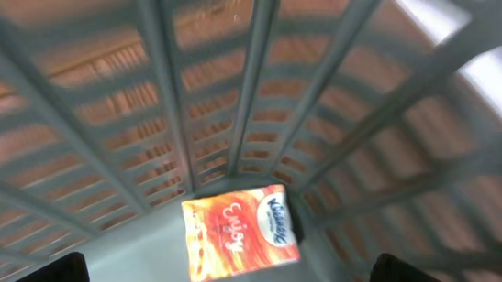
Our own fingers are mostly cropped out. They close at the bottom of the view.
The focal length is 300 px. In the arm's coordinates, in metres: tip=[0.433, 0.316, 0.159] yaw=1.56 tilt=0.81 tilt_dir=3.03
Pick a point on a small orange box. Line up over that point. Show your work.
Small orange box: at (239, 236)
Spot straight below the gripper: (207, 272)
Offset right in the image ≈ 0.021 m
Offset up in the image ≈ 0.023 m
Image right, in the arm's axes = (cos(yaw), sin(yaw)) = (cos(1.56), sin(1.56)) = (0.011, 1.000)
Image up, in the arm's axes = (-sin(yaw), cos(yaw)) = (-1.000, 0.011)
Move = offset right × image right + offset up × image up = 0.021 × (0.011, 1.000) + 0.023 × (-1.000, 0.011) = (-0.023, 0.021) m
New position = tip + move = (0.433, 0.316) + (-0.023, 0.021) = (0.410, 0.337) m
Distance to move = √((-0.023)² + 0.021²) = 0.031 m
Lined up before the move (within 0.02 m)? 0.031 ≥ 0.02, so no
